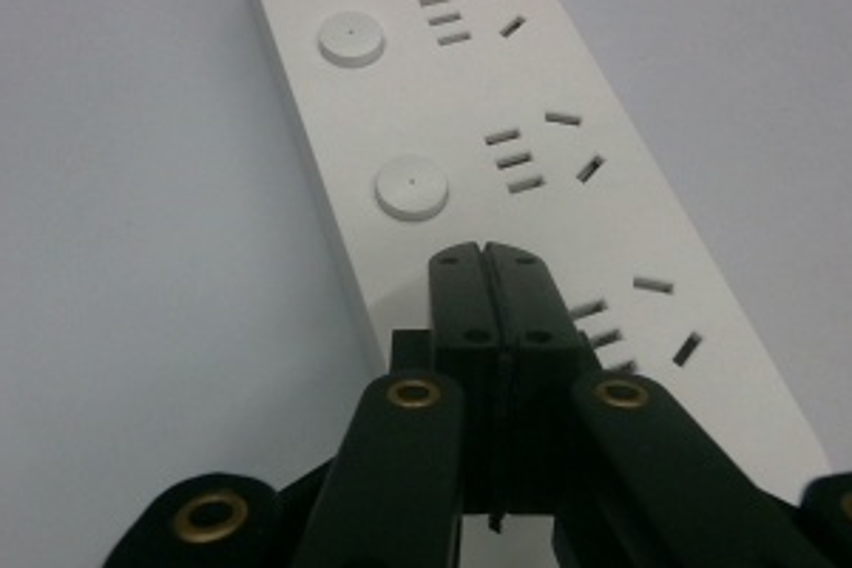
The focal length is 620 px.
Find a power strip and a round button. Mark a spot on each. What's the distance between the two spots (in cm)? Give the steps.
Power strip: pixel (472, 140), depth ≈ 13.3 cm
Round button: pixel (413, 183), depth ≈ 12.6 cm
Gap across the image ≈ 1.7 cm
Depth gap = 13.3 − 12.6 = 0.7 cm
Straight-line distance = √(gap across the image² + depth gap²) = √(1.7² + 0.7²) = 1.8 cm
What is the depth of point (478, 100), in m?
0.137
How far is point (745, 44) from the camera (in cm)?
18.8
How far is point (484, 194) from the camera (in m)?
0.128
